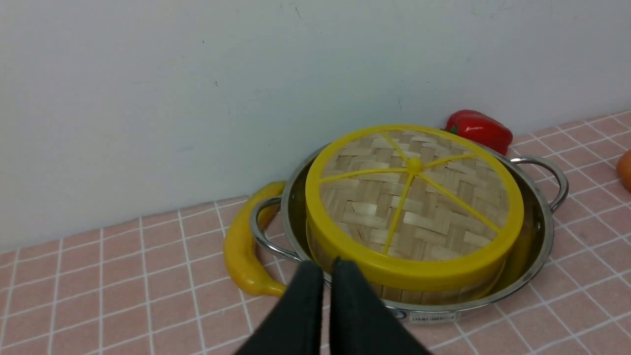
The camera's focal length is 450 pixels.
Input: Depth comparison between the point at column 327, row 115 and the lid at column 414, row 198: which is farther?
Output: the point at column 327, row 115
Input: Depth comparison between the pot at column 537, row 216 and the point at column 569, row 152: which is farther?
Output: the point at column 569, row 152
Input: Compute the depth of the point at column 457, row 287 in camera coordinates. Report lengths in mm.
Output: That's 389 millimeters.
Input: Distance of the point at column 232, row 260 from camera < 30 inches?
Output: yep
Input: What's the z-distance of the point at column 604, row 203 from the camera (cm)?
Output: Maybe 55.2 centimeters.
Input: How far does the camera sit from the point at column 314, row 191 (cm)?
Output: It's about 44.3 centimeters away.
